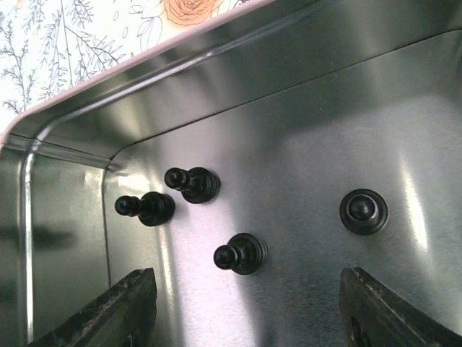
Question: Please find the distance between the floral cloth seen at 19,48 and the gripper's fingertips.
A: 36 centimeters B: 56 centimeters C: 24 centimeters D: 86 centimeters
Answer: C

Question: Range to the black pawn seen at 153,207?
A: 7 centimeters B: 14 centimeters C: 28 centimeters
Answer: B

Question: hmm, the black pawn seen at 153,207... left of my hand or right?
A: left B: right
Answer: A

